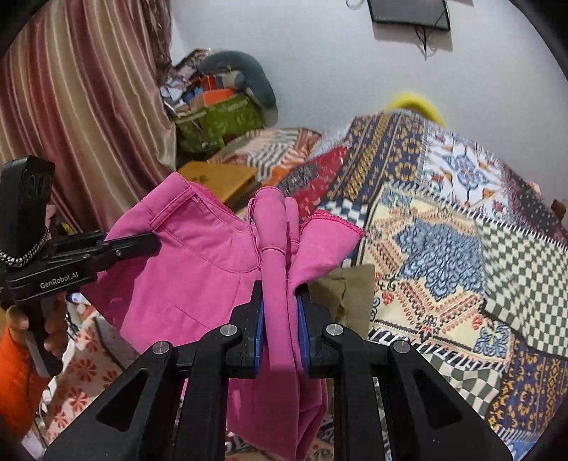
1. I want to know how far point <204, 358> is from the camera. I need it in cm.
6.1 cm
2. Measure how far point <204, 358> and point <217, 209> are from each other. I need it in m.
0.165 m
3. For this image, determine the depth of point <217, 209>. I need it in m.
0.208 m
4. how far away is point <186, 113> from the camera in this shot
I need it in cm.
115.8 cm
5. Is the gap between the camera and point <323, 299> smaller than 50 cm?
yes
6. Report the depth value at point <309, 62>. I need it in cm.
97.5 cm
